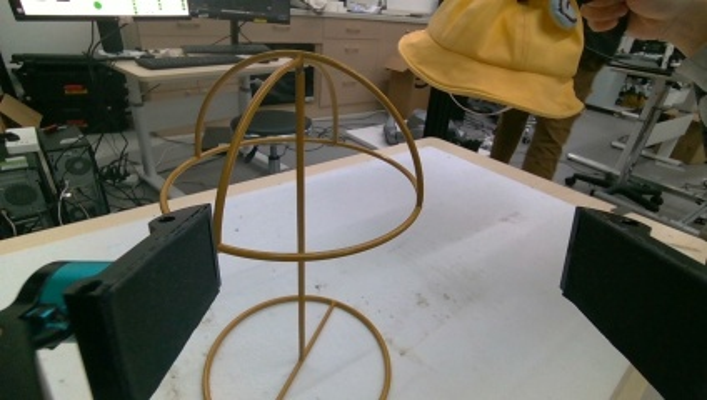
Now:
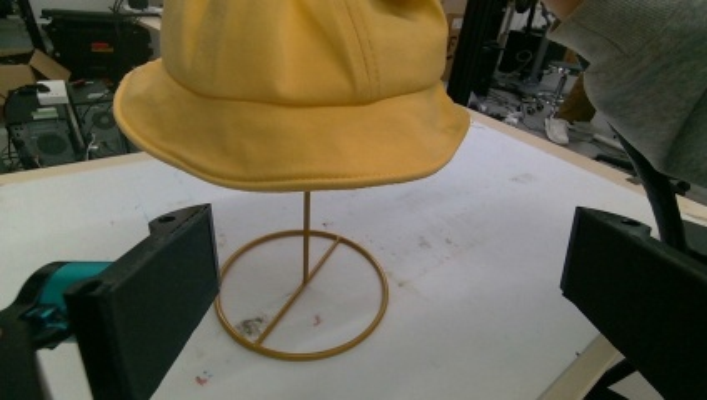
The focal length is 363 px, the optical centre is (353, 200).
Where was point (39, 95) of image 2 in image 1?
[7, 144]
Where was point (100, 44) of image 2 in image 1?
[74, 86]
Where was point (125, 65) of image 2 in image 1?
[100, 107]
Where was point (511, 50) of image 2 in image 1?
hidden
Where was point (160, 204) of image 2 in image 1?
hidden
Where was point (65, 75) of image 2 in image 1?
[37, 120]
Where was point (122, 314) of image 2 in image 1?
on the gripper
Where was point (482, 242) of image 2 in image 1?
[481, 295]
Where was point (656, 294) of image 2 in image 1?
on the gripper
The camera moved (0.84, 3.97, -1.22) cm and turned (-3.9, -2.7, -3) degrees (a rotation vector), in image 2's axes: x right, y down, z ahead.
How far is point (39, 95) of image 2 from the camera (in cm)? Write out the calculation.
Same point in image 1: (7, 144)
Lens distortion: small
Without the rotation = (7, 144) rotated by (3.9, 2.7, 3) degrees = (38, 104)
Disparity in y = 104 - 95 = 9 px, too small to triangulate
Depth by eye ≈ 134.2 cm
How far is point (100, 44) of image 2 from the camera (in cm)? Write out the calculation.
Same point in image 1: (74, 86)
Lens distortion: small
Without the rotation = (74, 86) rotated by (3.9, 2.7, 3) degrees = (101, 49)
Disparity in y = 49 - 44 = 5 px, too small to triangulate
Depth by eye ≈ 233.2 cm
